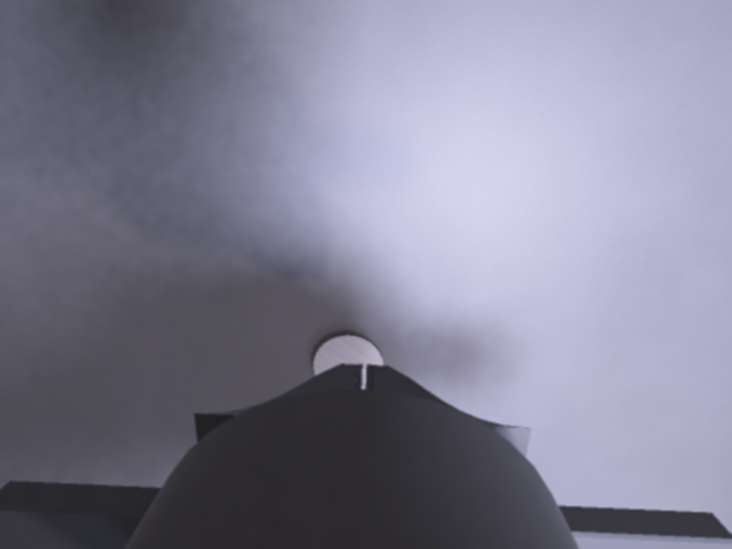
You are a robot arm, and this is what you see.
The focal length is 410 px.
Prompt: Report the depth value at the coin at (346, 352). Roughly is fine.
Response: About 6 in.

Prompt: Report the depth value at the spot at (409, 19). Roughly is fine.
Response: About 5 in.

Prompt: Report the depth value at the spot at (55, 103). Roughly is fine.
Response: About 5 in.

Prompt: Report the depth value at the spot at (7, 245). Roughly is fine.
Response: About 6 in.

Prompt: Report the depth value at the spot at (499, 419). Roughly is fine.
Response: About 6 in.

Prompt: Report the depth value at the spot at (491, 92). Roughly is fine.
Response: About 5 in.

